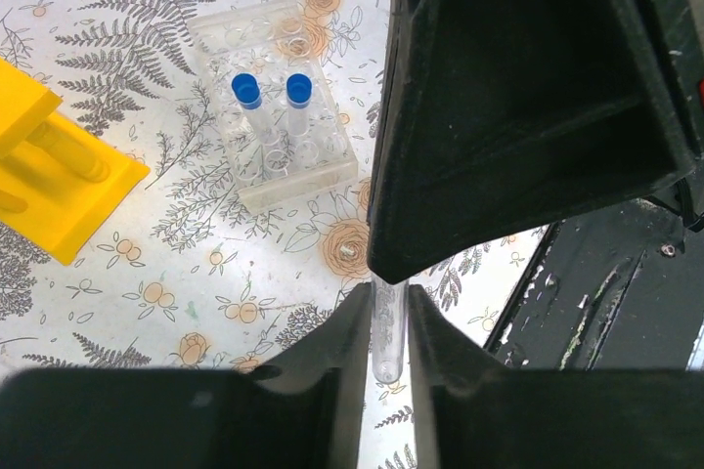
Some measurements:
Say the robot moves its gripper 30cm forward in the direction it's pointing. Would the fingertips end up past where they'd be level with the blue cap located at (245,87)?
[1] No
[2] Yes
2
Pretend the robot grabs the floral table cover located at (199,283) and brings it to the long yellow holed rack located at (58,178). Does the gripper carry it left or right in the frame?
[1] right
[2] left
2
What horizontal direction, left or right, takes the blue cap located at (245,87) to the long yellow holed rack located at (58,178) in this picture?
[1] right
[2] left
2
